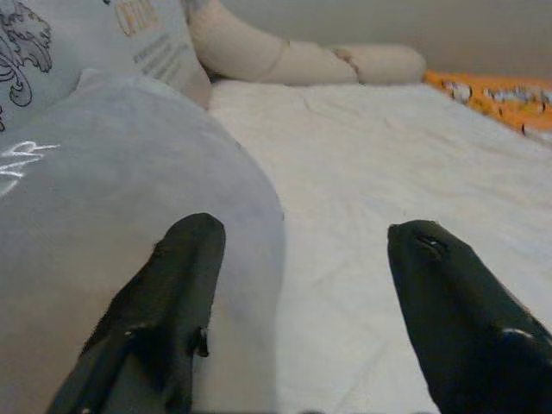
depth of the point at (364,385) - 27.6 centimetres
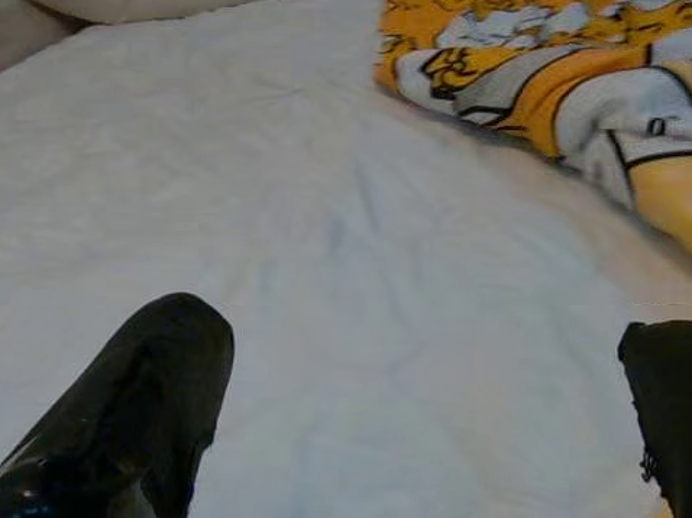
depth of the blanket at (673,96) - 37.1 centimetres
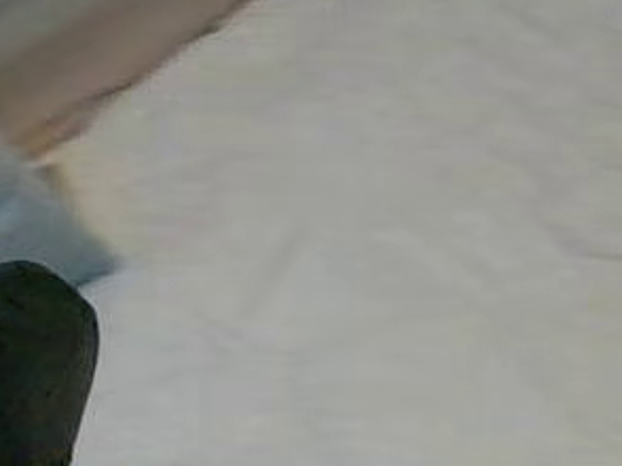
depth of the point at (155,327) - 45.6 centimetres
